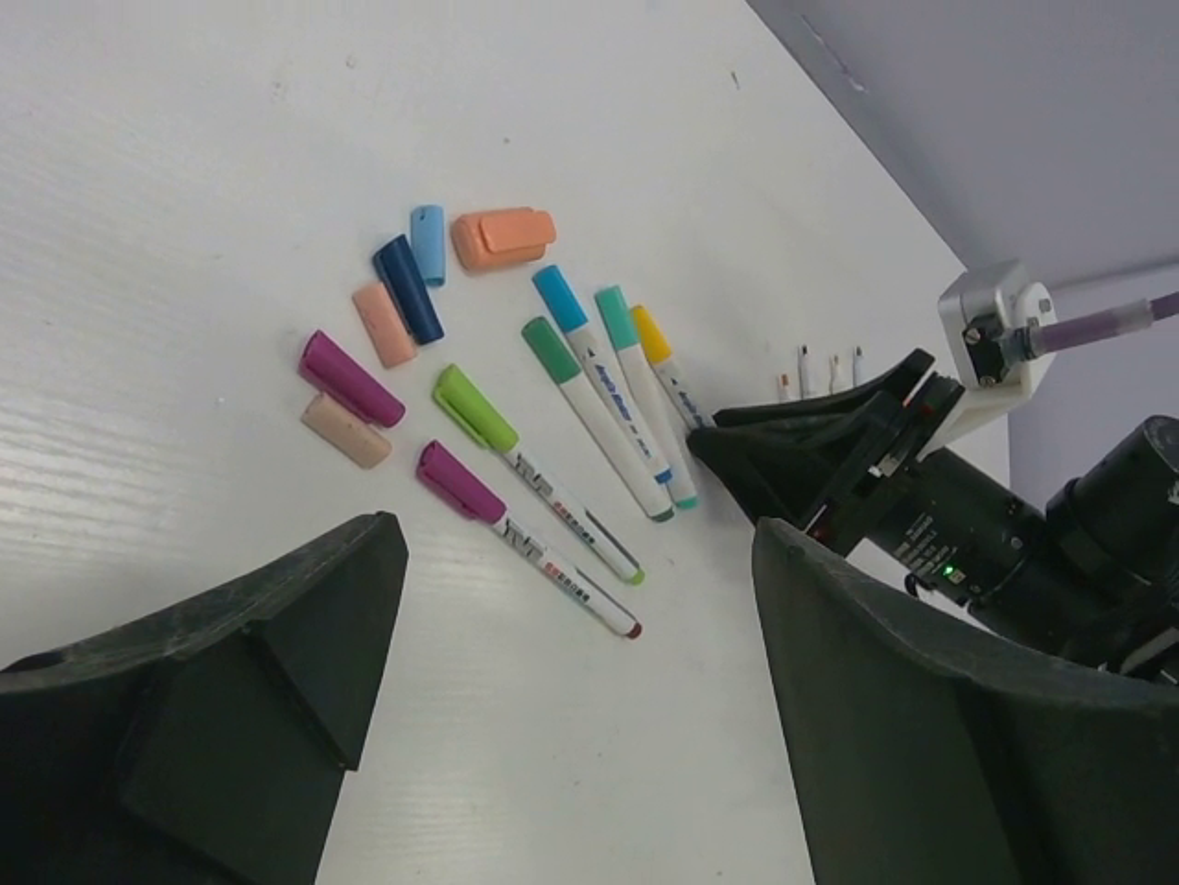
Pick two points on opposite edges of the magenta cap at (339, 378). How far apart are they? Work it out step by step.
Actual size ≈ 4.0 cm
Edges: (306, 348), (392, 425)
Size in the image = √((392 - 306)² + (425 - 348)²) = 115 px
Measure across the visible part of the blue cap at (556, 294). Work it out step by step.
Actual size ≈ 3.0 cm
Edges: (543, 270), (576, 328)
Size in the image = √((576 - 543)² + (328 - 270)²) = 67 px
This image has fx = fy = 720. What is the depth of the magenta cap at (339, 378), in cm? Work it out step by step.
Depth = focal length × actual size / size in the image = 720 × 4.0 / 115 = 25.0 cm
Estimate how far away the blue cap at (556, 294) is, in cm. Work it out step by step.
Depth = focal length × actual size / size in the image = 720 × 3.0 / 67 = 32.2 cm
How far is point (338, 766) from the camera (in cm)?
11.4
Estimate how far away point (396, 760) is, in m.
0.258
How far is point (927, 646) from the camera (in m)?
0.081
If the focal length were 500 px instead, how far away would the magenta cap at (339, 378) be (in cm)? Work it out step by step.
Depth = focal length × actual size / size in the image = 500 × 4.0 / 115 = 17.4 cm
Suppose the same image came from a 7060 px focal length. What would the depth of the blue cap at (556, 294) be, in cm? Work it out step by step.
Depth = focal length × actual size / size in the image = 7060 × 3.0 / 67 = 316.1 cm
